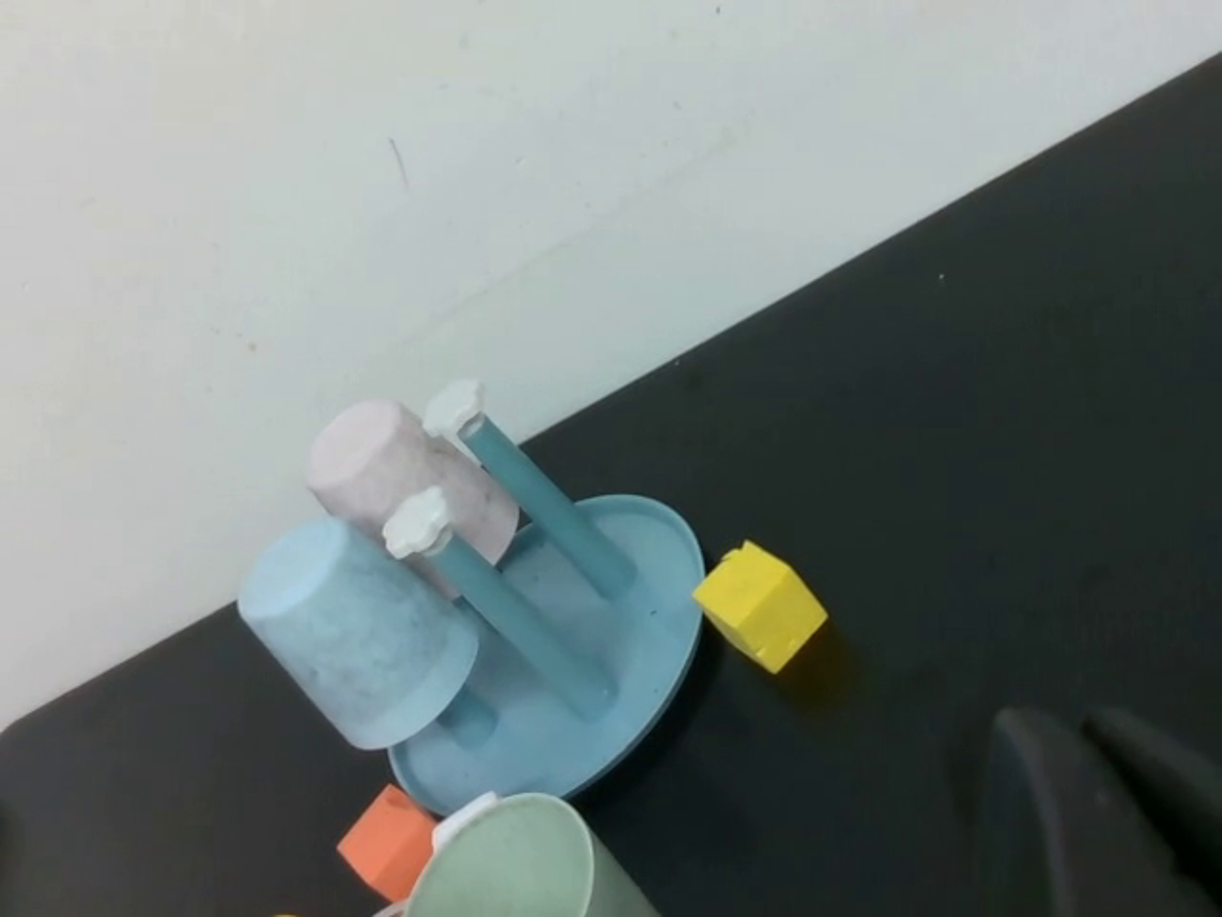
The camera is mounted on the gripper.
> To crop away whatever lies beyond the yellow cube at x=753, y=597, on the side opposite the cup, which edge of the image would you trim, left or right?
Right.
> In this frame rotated by 180 degrees, is the yellow cube at x=753, y=597 to the left or right of the cup?
Left.
